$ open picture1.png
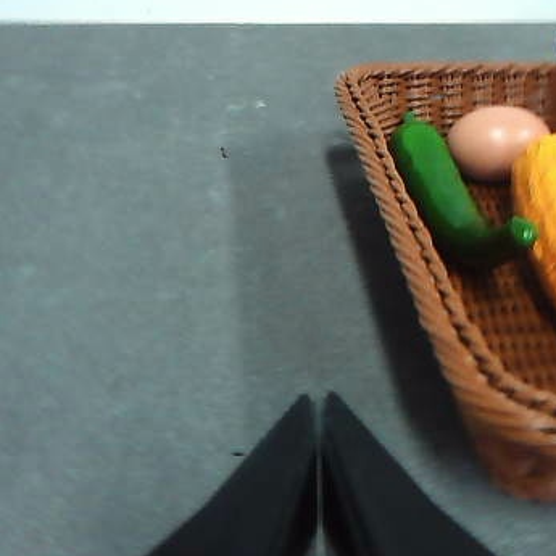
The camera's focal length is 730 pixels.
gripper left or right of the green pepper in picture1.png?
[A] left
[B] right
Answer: [A] left
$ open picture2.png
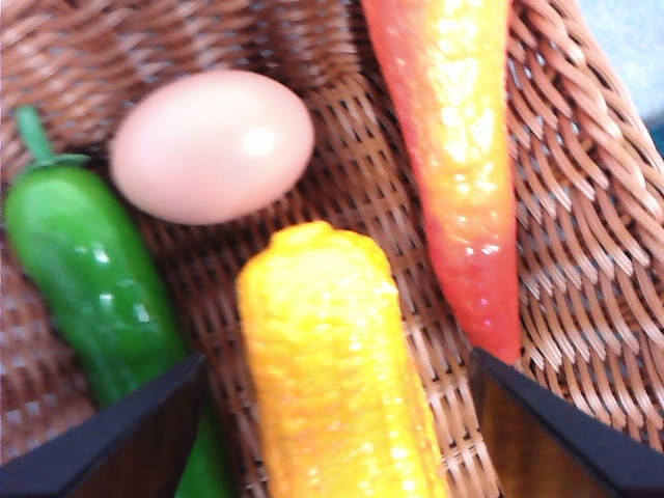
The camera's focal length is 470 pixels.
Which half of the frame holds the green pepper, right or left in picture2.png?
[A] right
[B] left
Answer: [B] left
